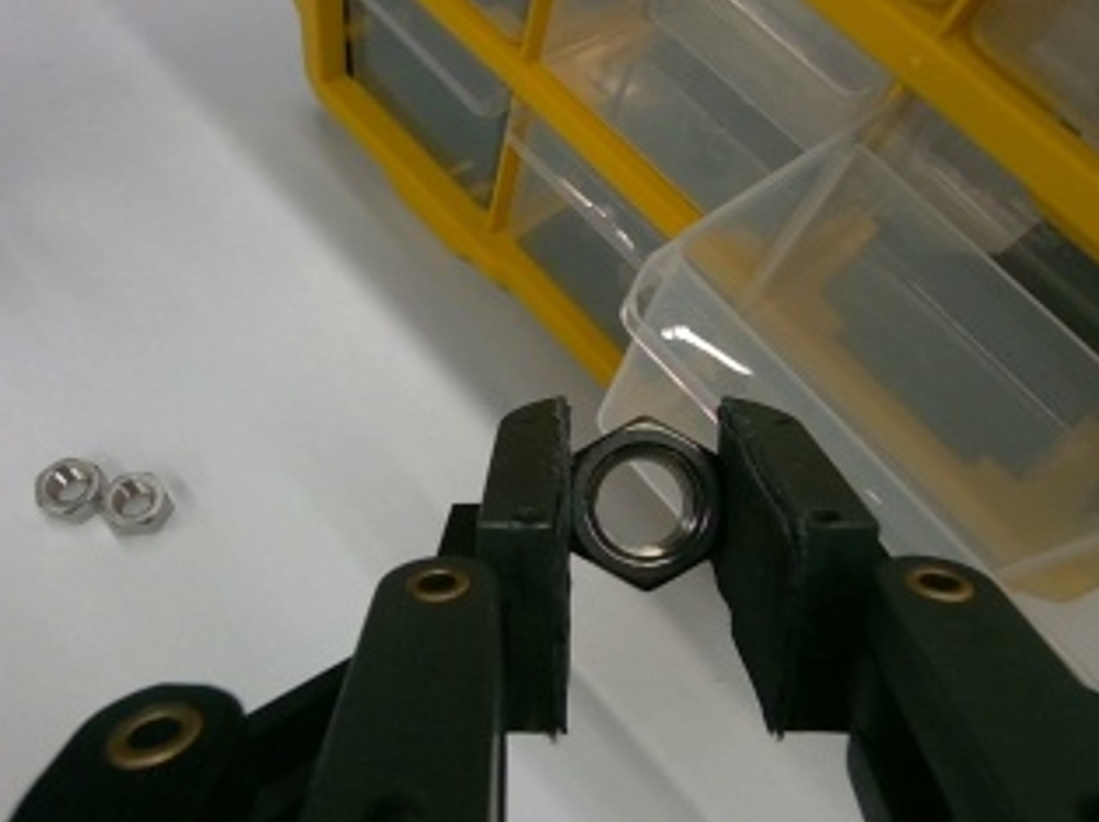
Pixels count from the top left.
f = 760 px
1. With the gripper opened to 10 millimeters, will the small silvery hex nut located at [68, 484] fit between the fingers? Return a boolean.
false
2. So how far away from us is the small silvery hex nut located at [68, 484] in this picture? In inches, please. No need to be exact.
11 inches
